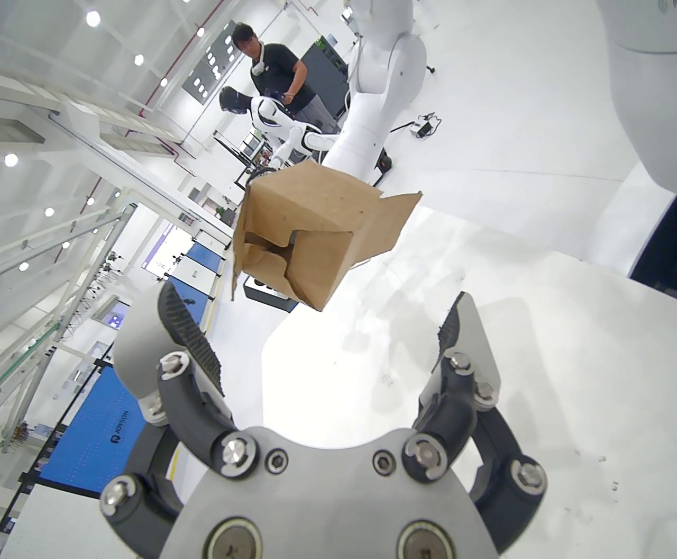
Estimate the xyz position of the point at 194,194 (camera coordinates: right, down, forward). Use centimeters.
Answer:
(-468.4, -317.7, 861.9)

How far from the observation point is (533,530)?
0.628ft

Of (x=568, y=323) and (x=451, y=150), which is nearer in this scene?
(x=568, y=323)

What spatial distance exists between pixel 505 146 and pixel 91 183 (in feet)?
31.467

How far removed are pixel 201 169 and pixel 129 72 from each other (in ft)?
9.980

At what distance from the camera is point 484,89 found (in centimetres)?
199.1

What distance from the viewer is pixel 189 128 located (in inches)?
318.61

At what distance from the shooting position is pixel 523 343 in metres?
0.282

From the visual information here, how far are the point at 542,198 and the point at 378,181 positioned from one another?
1.602 meters

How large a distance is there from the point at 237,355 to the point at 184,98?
9.058 m

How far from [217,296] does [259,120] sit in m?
4.149

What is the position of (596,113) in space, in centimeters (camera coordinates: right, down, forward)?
(132.3, -85.8, 111.1)

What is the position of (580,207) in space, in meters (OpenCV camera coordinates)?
(1.031, -0.326, 0.974)

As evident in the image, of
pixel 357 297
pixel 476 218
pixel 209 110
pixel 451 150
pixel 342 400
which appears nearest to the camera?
pixel 342 400

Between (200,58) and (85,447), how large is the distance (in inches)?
389.86

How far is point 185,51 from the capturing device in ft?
23.057

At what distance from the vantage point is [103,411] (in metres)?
2.460

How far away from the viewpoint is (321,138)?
2.276 meters

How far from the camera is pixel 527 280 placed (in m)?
0.314

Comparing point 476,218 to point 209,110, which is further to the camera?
point 209,110

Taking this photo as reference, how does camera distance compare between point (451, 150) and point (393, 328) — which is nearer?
point (393, 328)

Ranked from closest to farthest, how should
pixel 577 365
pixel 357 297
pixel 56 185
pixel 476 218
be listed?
pixel 577 365 < pixel 357 297 < pixel 476 218 < pixel 56 185

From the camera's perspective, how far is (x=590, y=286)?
258 mm
